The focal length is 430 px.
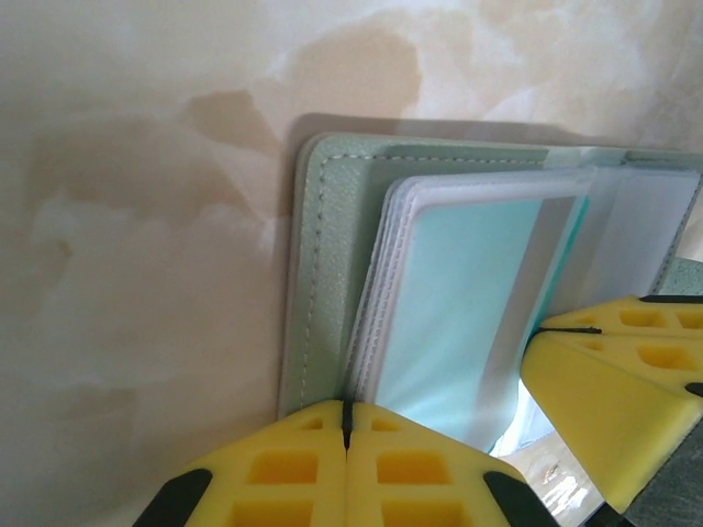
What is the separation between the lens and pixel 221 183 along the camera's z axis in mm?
63

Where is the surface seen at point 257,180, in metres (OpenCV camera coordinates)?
(-0.013, -0.013, 0.066)

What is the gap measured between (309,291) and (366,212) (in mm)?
17

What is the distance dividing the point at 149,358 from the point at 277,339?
0.072 ft

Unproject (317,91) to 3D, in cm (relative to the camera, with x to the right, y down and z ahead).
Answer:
(-0.4, -2.7, 6.5)

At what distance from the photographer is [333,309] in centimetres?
8.0

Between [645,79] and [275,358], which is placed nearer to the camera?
[275,358]

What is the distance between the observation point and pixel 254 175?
65 millimetres

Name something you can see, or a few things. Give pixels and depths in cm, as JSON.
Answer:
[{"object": "teal card", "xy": [461, 318], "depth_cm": 9.7}, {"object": "sage-green cover", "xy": [302, 286], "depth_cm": 7.5}]

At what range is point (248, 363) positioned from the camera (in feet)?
0.258

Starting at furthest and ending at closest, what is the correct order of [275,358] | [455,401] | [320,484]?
[455,401] → [275,358] → [320,484]

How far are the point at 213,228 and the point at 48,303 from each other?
0.078 ft

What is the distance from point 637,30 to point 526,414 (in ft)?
0.372

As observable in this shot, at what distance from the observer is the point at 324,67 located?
0.064m

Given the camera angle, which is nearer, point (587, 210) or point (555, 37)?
point (555, 37)

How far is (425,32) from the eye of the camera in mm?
72

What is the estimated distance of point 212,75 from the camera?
0.056 metres

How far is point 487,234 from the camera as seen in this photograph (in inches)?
3.51
